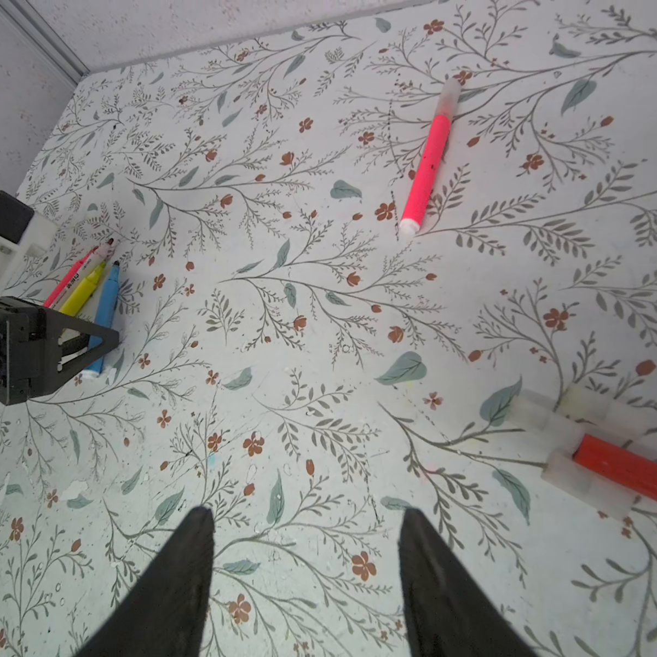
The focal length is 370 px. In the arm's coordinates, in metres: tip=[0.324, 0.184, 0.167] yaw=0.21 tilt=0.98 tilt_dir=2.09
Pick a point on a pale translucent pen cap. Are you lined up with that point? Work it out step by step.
Pale translucent pen cap: pixel (450, 92)
Spot straight below the gripper: (406, 516)
Offset right in the image ≈ 0.075 m
Offset up in the image ≈ 0.295 m
Image right, in the arm's axes = (cos(yaw), sin(yaw)) = (cos(0.21), sin(0.21)) = (0.978, 0.208)
Image up, in the arm's axes = (-sin(yaw), cos(yaw)) = (-0.208, 0.978)
Move = offset right × image right + offset up × image up = 0.075 × (0.978, 0.208) + 0.295 × (-0.208, 0.978) = (0.012, 0.304) m
New position = tip + move = (0.324, 0.184) + (0.012, 0.304) = (0.336, 0.488) m
Distance to move = √(0.012² + 0.304²) = 0.304 m
Lined up (within 0.02 m)? 0.304 ≥ 0.02, so no
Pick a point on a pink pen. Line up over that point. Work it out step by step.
Pink pen: pixel (410, 224)
Spot straight below the gripper: (406, 516)
Offset right in the image ≈ 0.028 m
Offset up in the image ≈ 0.184 m
Image right, in the arm's axes = (cos(yaw), sin(yaw)) = (cos(0.21), sin(0.21)) = (0.978, 0.208)
Image up, in the arm's axes = (-sin(yaw), cos(yaw)) = (-0.208, 0.978)
Move = offset right × image right + offset up × image up = 0.028 × (0.978, 0.208) + 0.184 × (-0.208, 0.978) = (-0.011, 0.186) m
New position = tip + move = (0.324, 0.184) + (-0.011, 0.186) = (0.313, 0.370) m
Distance to move = √((-0.011)² + 0.186²) = 0.186 m
Lined up to begin with (within 0.02 m)? 0.186 ≥ 0.02, so no
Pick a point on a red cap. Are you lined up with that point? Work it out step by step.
Red cap: pixel (622, 466)
Spot straight below the gripper: (406, 516)
Offset right in the image ≈ 0.109 m
Offset up in the image ≈ 0.021 m
Image right, in the arm's axes = (cos(yaw), sin(yaw)) = (cos(0.21), sin(0.21)) = (0.978, 0.208)
Image up, in the arm's axes = (-sin(yaw), cos(yaw)) = (-0.208, 0.978)
Move = offset right × image right + offset up × image up = 0.109 × (0.978, 0.208) + 0.021 × (-0.208, 0.978) = (0.102, 0.043) m
New position = tip + move = (0.324, 0.184) + (0.102, 0.043) = (0.426, 0.227) m
Distance to move = √(0.102² + 0.043²) = 0.111 m
Lined up (within 0.02 m)? 0.111 ≥ 0.02, so no
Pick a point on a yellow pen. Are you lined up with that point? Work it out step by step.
Yellow pen: pixel (85, 288)
Spot straight below the gripper: (406, 516)
Offset right in the image ≈ -0.323 m
Offset up in the image ≈ 0.212 m
Image right, in the arm's axes = (cos(yaw), sin(yaw)) = (cos(0.21), sin(0.21)) = (0.978, 0.208)
Image up, in the arm's axes = (-sin(yaw), cos(yaw)) = (-0.208, 0.978)
Move = offset right × image right + offset up × image up = -0.323 × (0.978, 0.208) + 0.212 × (-0.208, 0.978) = (-0.360, 0.140) m
New position = tip + move = (0.324, 0.184) + (-0.360, 0.140) = (-0.036, 0.324) m
Distance to move = √((-0.360)² + 0.140²) = 0.386 m
Lined up (within 0.02 m)? 0.386 ≥ 0.02, so no
